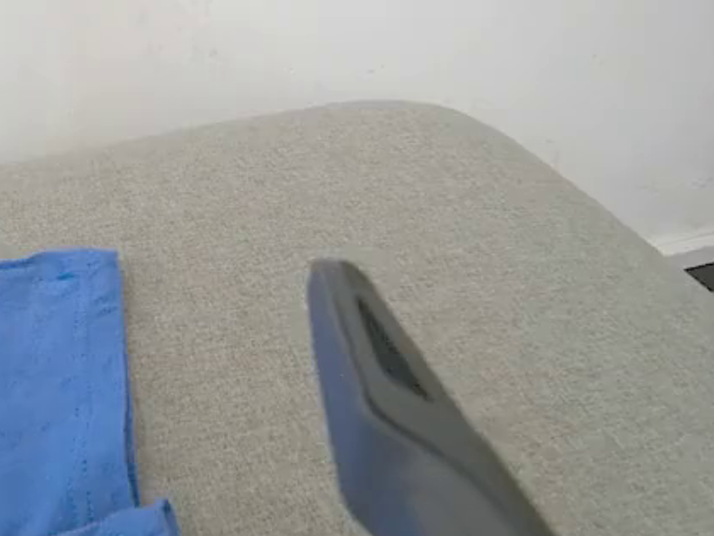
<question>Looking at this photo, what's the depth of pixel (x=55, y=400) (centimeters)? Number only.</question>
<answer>27.7</answer>
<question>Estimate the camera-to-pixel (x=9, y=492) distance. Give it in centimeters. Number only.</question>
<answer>24.8</answer>
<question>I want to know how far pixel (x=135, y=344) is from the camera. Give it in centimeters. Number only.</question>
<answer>30.9</answer>
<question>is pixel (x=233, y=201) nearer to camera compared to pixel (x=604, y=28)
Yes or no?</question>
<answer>yes</answer>
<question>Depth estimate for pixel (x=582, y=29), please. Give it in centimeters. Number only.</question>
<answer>66.4</answer>
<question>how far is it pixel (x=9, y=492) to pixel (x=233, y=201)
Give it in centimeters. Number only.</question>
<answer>18.5</answer>
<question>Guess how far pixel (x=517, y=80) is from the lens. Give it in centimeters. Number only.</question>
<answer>66.9</answer>
